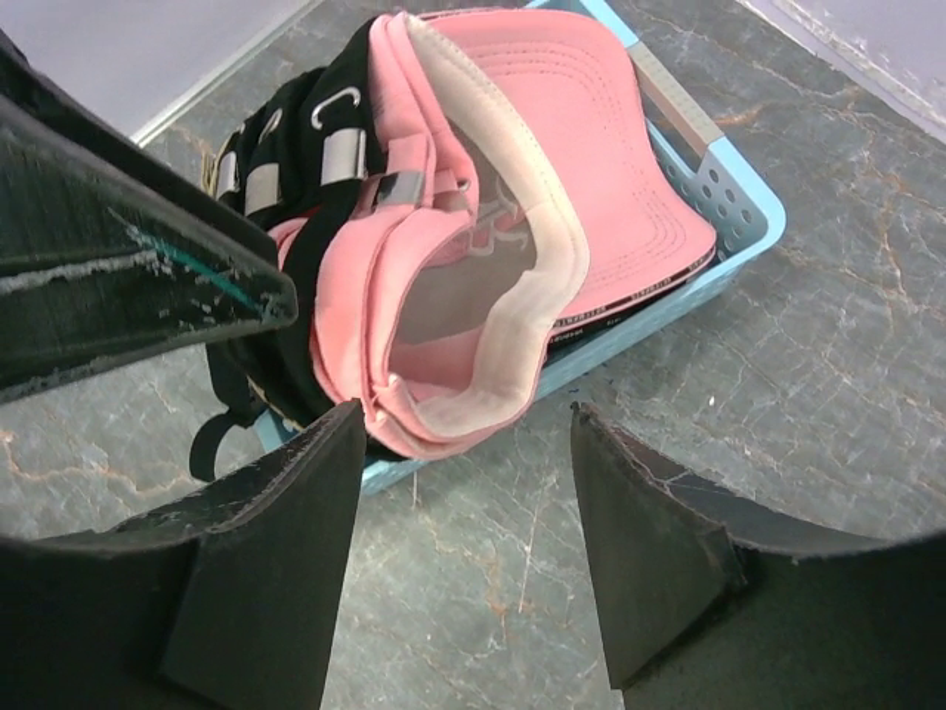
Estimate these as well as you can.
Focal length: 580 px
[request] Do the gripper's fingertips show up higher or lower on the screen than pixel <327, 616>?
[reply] higher
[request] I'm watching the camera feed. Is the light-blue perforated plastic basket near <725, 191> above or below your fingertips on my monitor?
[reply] above
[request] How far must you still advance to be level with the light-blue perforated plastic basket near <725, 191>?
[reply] 186 mm
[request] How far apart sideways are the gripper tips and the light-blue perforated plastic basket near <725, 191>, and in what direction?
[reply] right 141 mm
